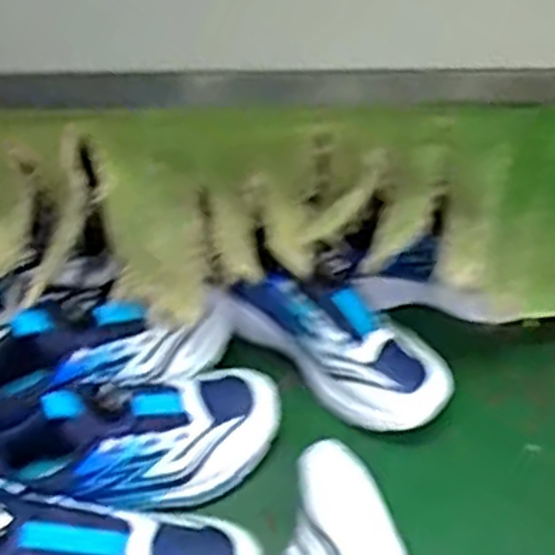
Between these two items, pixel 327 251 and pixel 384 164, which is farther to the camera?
pixel 327 251

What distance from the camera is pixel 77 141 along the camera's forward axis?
60.5 cm

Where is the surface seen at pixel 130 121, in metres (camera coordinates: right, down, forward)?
(-0.102, -0.107, 0.617)

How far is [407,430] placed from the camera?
0.703 m

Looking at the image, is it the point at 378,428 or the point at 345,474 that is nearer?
the point at 345,474

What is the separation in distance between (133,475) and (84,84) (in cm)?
27.4

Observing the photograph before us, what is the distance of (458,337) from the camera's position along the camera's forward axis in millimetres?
760

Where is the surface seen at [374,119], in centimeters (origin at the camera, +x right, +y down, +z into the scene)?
(6.5, -10.6, 59.2)

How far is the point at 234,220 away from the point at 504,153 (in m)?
0.200

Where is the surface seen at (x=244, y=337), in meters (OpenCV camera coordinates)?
(-0.028, 0.052, 0.758)

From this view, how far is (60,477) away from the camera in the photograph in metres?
0.603

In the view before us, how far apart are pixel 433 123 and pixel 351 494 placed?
0.258m

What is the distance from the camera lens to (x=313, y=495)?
0.602 m

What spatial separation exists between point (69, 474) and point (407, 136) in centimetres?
32.5

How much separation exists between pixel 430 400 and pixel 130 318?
24.3cm

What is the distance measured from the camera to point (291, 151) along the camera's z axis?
62.5 centimetres

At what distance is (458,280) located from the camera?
0.681 meters

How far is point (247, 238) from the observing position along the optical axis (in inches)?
26.17

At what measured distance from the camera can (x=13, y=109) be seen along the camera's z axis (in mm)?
595

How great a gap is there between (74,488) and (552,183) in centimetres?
40.3
